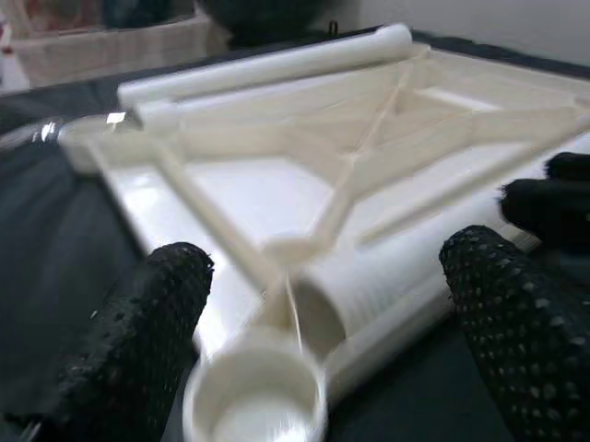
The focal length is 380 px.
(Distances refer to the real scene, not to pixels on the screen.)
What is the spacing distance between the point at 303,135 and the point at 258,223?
6.04 inches

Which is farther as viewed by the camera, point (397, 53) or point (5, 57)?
point (5, 57)

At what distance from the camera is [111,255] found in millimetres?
291

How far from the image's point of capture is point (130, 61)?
107.2 centimetres

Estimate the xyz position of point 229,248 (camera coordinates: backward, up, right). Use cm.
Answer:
(-24.8, -1.8, -4.6)

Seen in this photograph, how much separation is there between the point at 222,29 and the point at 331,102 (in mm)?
593

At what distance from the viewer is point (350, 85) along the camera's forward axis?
0.53 meters

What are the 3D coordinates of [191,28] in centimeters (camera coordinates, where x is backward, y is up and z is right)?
(-106.7, 55.3, -30.7)

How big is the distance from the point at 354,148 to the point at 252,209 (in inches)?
5.40

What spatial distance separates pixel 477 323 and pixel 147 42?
1205 mm

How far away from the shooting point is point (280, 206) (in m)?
0.32

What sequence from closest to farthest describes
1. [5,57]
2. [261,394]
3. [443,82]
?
[261,394], [443,82], [5,57]

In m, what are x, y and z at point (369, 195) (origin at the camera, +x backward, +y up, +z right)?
(-0.338, 0.023, 0.063)

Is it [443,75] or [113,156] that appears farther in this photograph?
[443,75]

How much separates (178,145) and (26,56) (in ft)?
2.83

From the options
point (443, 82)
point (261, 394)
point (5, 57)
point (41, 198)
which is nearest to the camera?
point (261, 394)

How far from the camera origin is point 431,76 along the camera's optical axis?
583 millimetres

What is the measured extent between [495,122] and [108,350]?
44.9 centimetres

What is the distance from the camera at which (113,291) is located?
0.07 meters

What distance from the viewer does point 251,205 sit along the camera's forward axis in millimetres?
327

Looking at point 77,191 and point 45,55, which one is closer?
point 77,191

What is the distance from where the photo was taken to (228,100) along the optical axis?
457 mm

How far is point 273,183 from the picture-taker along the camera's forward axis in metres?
0.36
